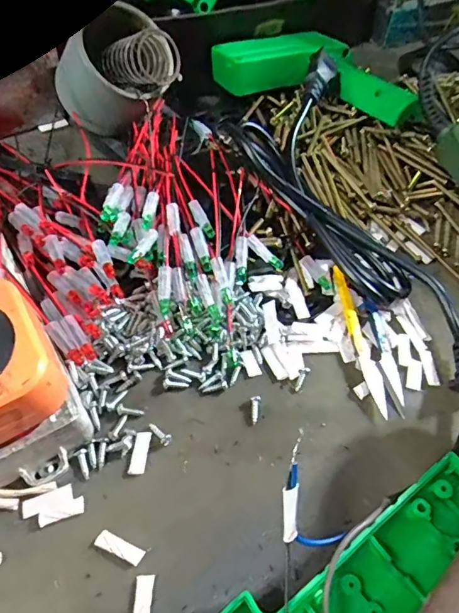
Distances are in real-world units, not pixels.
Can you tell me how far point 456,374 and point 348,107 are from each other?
0.21m

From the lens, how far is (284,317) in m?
0.27

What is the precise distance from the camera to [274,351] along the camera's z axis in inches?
10.16

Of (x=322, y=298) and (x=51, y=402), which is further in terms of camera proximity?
(x=322, y=298)

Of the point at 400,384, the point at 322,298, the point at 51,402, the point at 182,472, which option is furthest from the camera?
the point at 322,298

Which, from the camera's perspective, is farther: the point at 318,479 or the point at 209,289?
the point at 209,289

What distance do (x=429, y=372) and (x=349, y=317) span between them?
5.3 cm

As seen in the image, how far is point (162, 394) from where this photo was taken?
0.24 m

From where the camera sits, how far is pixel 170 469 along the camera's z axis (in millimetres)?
222

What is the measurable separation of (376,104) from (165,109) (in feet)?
0.51

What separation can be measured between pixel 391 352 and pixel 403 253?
7.7cm

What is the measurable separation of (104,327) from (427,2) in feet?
1.35

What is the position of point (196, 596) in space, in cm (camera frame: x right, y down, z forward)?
(-1.4, 12.4, 19.6)

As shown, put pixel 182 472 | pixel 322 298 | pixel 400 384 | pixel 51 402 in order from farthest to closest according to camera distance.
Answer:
pixel 322 298
pixel 400 384
pixel 182 472
pixel 51 402

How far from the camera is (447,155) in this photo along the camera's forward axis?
29.9 cm

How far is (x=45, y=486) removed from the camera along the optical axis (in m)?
0.21

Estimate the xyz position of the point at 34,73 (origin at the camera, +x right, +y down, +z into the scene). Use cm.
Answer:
(-13.7, -16.4, 32.3)

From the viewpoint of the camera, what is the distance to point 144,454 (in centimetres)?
22.4

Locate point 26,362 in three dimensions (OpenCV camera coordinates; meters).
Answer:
(-0.078, 0.022, 0.175)

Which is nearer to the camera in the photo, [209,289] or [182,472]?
[182,472]

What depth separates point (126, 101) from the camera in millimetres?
295

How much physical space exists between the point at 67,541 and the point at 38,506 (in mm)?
20

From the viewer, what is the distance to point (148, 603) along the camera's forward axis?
0.625 ft
